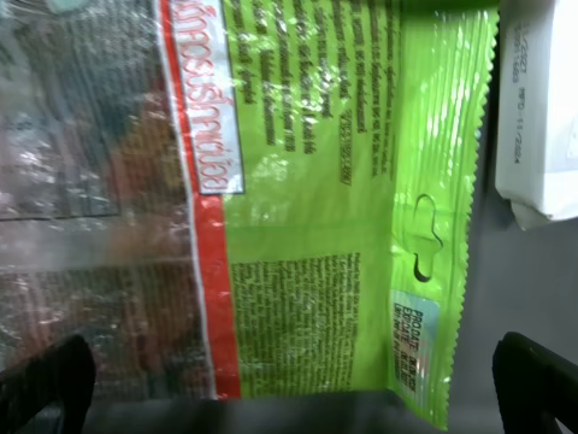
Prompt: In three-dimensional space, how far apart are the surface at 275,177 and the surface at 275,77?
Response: approximately 2.6 centimeters

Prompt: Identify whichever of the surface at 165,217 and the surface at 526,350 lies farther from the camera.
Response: the surface at 165,217

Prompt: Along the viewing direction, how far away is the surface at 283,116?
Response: approximately 10.2 centimeters

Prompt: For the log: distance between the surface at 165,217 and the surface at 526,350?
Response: approximately 9.4 centimeters

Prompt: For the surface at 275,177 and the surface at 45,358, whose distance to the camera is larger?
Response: the surface at 275,177

